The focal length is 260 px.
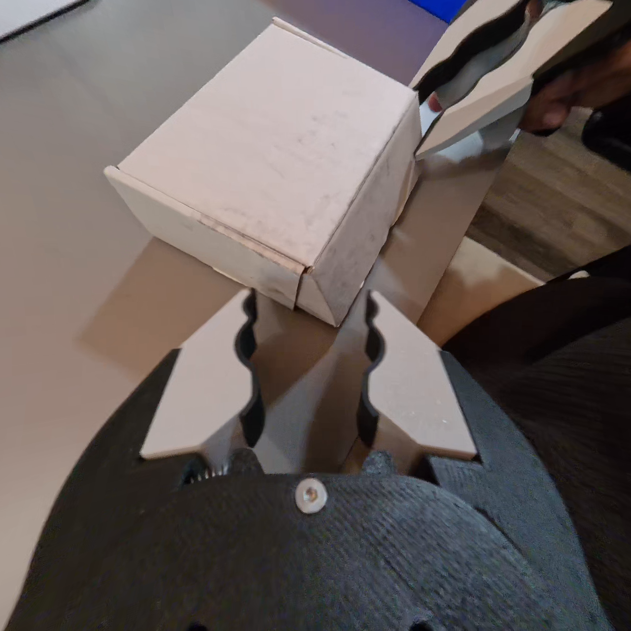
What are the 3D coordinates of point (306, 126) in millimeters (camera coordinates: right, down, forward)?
(-5, -105, 147)

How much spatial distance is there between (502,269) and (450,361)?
289 millimetres

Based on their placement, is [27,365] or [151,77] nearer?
[27,365]

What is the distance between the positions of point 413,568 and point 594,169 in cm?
215.0

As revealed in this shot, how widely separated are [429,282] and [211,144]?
0.524 feet

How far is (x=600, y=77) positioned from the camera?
18.7cm

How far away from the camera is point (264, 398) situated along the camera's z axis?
0.152m

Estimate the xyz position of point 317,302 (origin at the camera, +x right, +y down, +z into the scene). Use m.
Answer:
(0.001, -0.007, 0.142)

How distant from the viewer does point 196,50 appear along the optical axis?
0.230m

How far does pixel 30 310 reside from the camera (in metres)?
0.149

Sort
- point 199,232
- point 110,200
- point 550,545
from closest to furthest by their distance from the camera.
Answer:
point 550,545 < point 199,232 < point 110,200

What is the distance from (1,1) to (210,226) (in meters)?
0.304

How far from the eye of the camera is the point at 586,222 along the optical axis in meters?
1.267

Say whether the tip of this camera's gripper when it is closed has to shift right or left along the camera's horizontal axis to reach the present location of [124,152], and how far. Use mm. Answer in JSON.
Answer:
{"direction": "left", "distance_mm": 136}

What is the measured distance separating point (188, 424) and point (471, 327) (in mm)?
263

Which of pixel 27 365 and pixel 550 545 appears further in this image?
pixel 27 365

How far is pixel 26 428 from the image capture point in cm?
13.2

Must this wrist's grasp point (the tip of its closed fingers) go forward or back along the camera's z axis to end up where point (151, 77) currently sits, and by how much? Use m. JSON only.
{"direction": "forward", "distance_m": 0.061}

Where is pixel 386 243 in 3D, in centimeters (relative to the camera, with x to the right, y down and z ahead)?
(5.3, -5.4, 19.7)

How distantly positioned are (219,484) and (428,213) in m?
0.224

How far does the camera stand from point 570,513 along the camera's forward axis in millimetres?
134

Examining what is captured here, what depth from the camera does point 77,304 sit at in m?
0.154

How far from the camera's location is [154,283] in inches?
6.45

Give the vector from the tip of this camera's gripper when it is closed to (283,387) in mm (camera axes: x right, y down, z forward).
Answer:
(-19, 57, 3)

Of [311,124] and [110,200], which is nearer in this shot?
[311,124]

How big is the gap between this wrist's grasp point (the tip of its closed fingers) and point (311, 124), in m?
0.092

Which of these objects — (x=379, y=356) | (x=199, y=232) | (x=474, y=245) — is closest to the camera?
(x=379, y=356)
